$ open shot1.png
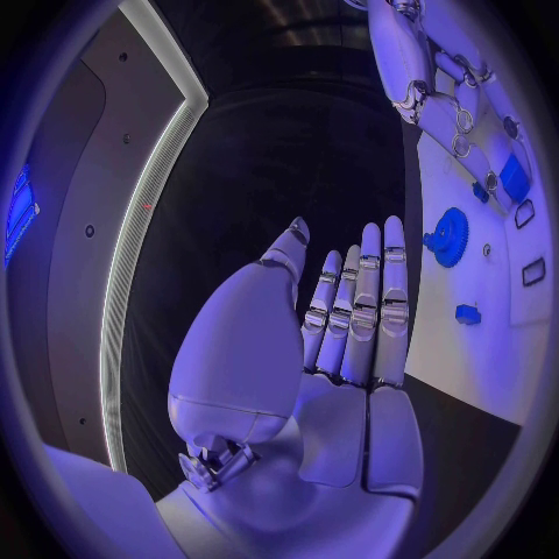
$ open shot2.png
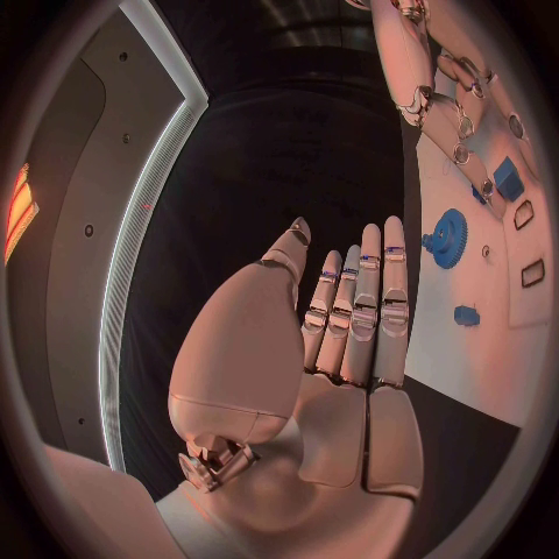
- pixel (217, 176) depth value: 837 mm
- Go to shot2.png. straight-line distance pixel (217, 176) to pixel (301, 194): 542 mm
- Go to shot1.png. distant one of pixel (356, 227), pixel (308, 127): pixel (308, 127)
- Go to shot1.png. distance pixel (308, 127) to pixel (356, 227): 531 mm
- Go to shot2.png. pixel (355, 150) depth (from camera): 616 mm
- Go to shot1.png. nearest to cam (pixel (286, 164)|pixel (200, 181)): pixel (286, 164)
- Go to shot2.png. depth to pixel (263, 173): 742 mm
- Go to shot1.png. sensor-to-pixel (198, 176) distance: 894 mm
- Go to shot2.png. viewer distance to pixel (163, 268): 872 mm
